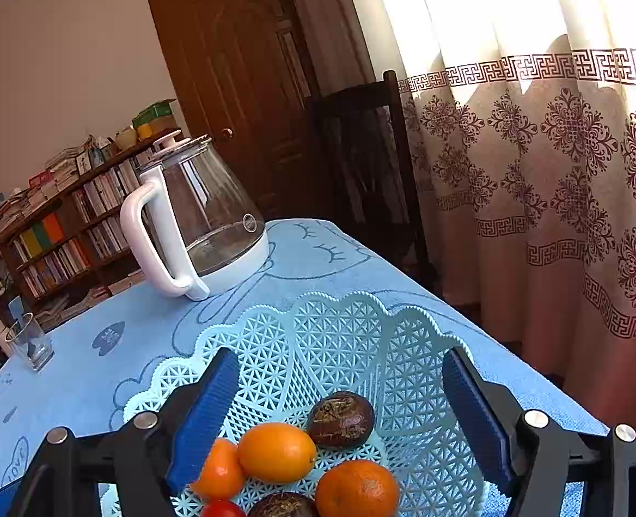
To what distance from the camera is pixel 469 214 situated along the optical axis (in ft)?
3.22

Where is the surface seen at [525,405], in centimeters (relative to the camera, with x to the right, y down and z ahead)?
(11.9, 8.5, 15.4)

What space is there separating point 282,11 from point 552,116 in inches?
69.86

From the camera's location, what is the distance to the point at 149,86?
5.296 ft

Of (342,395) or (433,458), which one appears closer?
(433,458)

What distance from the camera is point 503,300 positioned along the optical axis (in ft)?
2.73

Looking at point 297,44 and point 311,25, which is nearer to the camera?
point 311,25

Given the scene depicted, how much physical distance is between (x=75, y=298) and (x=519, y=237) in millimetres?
2615

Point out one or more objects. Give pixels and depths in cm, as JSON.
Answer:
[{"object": "dark chair", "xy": [369, 171], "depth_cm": 119.5}, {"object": "pale blue lattice basket", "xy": [342, 323], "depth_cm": 22.5}]

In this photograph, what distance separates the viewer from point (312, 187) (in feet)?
6.63

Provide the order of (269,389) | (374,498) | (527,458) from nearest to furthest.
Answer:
(527,458) → (374,498) → (269,389)

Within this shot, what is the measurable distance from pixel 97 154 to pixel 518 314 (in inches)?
84.92

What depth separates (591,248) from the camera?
0.44m

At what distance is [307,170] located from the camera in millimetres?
1981

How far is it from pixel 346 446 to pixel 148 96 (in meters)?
2.08

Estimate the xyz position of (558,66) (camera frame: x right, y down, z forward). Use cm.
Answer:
(43.8, -36.3, 42.5)

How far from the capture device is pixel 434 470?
0.13 meters

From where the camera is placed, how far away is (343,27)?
1290 mm
